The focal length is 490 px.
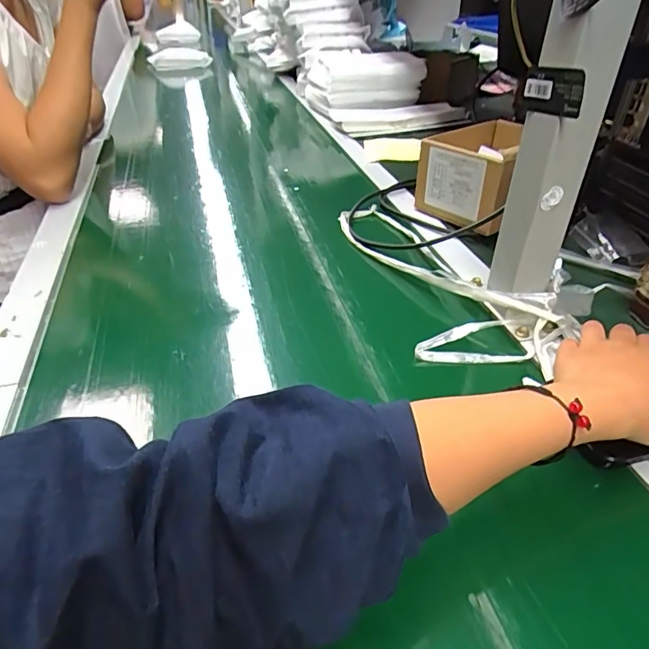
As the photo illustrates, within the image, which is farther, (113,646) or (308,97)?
(308,97)

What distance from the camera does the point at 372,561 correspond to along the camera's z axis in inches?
7.00

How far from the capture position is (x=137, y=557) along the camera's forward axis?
0.15 metres

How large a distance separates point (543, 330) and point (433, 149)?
26.9 cm

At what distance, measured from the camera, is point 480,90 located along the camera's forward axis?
1069 millimetres

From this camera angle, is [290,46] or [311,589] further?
[290,46]

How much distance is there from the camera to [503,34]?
1018 millimetres

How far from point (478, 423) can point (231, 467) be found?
130 millimetres

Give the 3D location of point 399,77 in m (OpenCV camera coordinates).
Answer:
(0.148, -0.484, 0.964)

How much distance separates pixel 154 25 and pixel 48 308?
201.2 cm

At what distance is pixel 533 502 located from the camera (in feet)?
1.10

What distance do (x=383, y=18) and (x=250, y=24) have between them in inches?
17.92

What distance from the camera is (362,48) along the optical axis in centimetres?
114.4

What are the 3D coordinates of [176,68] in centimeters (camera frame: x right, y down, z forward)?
(-45.2, -78.2, 149.8)

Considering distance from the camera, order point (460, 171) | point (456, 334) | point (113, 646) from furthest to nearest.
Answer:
point (460, 171) → point (456, 334) → point (113, 646)

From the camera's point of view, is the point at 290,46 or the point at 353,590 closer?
the point at 353,590

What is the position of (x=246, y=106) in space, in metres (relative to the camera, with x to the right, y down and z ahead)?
(-0.240, -0.672, 1.515)

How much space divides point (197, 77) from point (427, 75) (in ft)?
2.72

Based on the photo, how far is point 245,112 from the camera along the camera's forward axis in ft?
4.93

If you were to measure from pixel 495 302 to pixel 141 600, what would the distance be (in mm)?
375

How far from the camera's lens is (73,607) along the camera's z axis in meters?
0.14

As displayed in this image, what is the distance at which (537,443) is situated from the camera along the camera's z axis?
0.822 ft

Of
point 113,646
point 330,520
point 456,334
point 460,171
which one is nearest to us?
point 113,646
